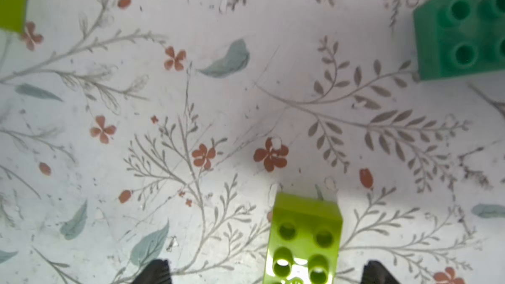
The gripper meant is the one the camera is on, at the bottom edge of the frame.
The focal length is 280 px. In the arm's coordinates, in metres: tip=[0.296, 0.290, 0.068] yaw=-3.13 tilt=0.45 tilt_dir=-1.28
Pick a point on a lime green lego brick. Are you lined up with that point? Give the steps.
Lime green lego brick: pixel (307, 222)
Going straight down, the gripper lands at: (277, 235)
Error right in the picture ≈ 0.014 m
Error up in the picture ≈ 0.006 m
Picture right, in the arm's axes = (cos(yaw), sin(yaw)) = (cos(-3.13), sin(-3.13)) = (-1.000, -0.012)
Picture up, in the arm's axes = (-sin(yaw), cos(yaw)) = (0.012, -1.000)
Move = error right × picture right + error up × picture up = 0.014 × (-1.000, -0.012) + 0.006 × (0.012, -1.000) = (-0.014, -0.006) m
Target = tip + move = (0.296, 0.290) + (-0.014, -0.006) = (0.282, 0.284) m
Distance to move = √((-0.014)² + (-0.006)²) = 0.015 m
Lined up (within 0.02 m)? 0.015 < 0.02, so yes
